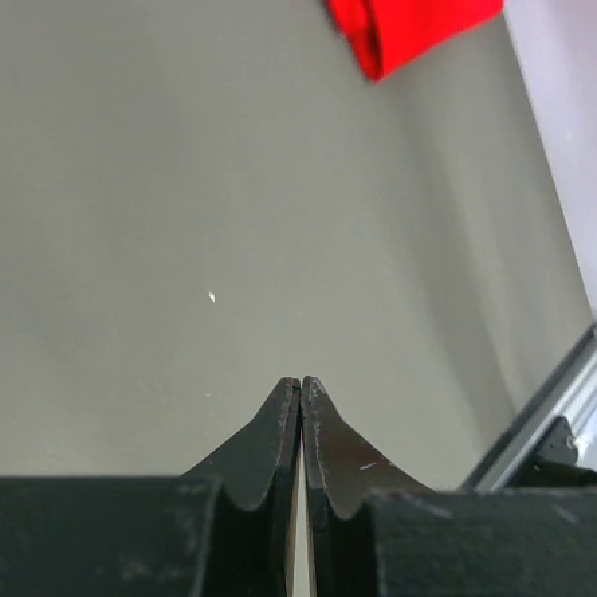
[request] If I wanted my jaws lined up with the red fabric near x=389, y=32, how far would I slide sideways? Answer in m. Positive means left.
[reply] -0.077
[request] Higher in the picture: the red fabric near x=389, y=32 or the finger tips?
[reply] the red fabric near x=389, y=32
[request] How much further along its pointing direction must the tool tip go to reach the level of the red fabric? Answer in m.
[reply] 0.408
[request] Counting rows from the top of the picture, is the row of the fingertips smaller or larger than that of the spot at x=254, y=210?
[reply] larger
